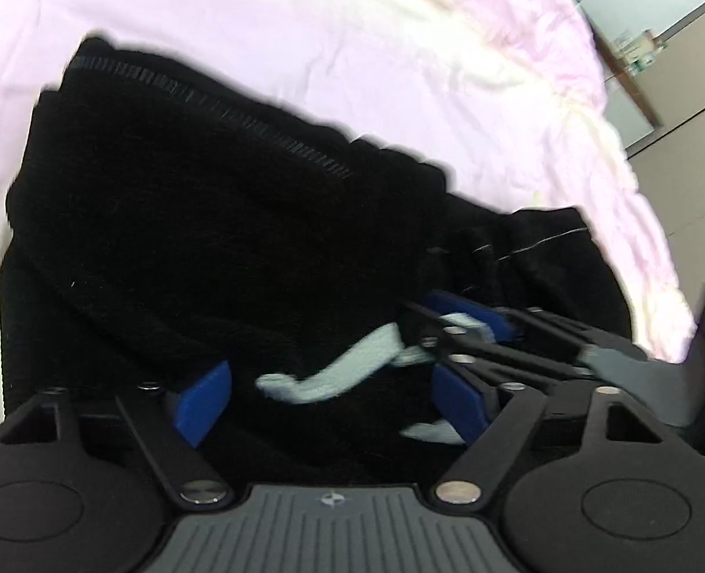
depth from camera for pixel <70, 169>
Measure in cm. Roughly is fine. Number only. 12
Does pixel <656, 116> sit beyond the 60 centimetres mark from the camera? yes
Q: distance between pixel <7, 87> and pixel <459, 131>? Measure in cm. Roughly is fine. Number only. 40
